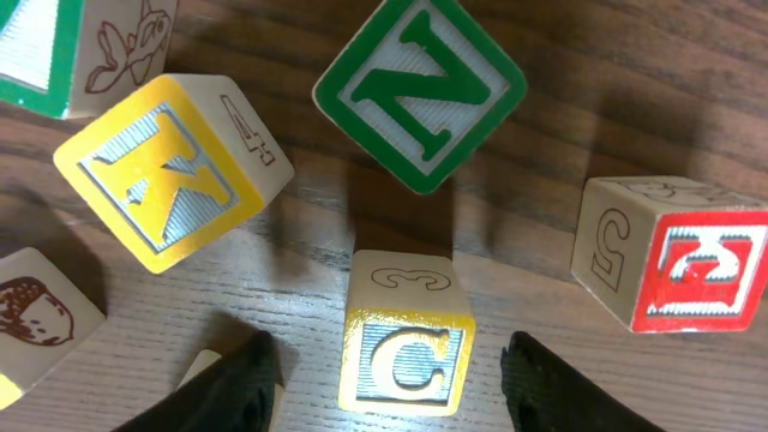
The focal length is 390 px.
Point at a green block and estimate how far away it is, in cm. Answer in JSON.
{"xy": [420, 89], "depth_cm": 7.0}
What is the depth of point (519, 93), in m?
0.071
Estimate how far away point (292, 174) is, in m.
0.102
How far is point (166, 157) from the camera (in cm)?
7.3
